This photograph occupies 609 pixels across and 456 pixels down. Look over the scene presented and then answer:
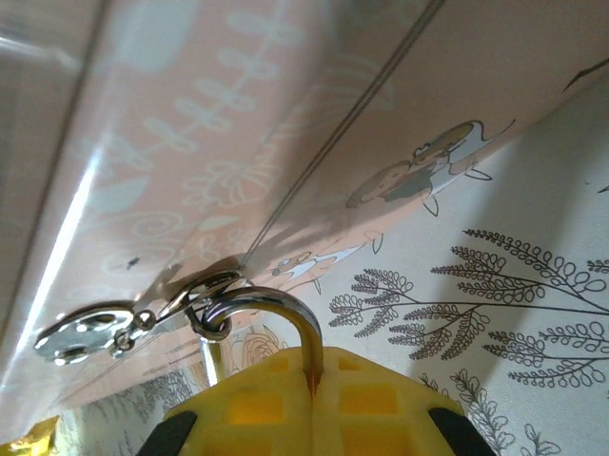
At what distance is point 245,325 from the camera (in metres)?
0.15

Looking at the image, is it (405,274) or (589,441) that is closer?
(589,441)

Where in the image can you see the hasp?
[90, 337]

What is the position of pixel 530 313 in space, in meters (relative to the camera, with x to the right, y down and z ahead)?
(0.051, 0.019, 0.083)

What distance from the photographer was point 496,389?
90 millimetres

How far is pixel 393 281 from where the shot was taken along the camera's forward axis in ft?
0.35

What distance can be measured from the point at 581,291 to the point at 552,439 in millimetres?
35

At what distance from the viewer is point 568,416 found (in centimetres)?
8.0

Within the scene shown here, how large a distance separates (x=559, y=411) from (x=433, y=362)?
29mm

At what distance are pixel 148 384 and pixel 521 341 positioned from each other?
21.4cm

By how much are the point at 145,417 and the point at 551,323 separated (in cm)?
24.0

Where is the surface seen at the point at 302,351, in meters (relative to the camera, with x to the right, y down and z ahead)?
(-0.001, 0.028, 0.082)

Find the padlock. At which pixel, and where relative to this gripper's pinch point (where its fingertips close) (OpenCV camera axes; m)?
(276,304), offset (-0.008, -0.020, -0.016)

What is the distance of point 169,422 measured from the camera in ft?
0.20

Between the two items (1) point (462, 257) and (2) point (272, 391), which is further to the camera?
(1) point (462, 257)

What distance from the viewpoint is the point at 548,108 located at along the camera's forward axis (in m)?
0.08

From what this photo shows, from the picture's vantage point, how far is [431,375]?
3.97 inches

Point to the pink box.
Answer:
(238, 123)

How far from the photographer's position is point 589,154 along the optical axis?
0.243ft

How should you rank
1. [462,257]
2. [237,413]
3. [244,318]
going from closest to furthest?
[237,413] < [462,257] < [244,318]
